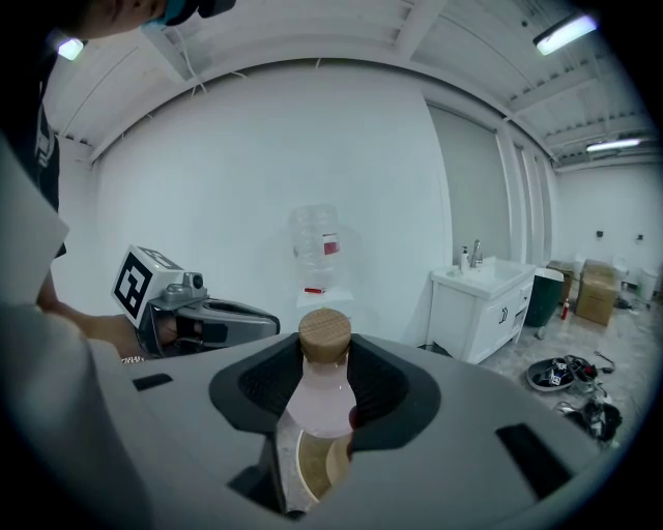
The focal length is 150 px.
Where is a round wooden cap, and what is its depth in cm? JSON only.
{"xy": [324, 333], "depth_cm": 9.4}
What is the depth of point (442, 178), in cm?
104.9
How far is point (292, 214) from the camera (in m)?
0.772
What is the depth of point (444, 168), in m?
1.040
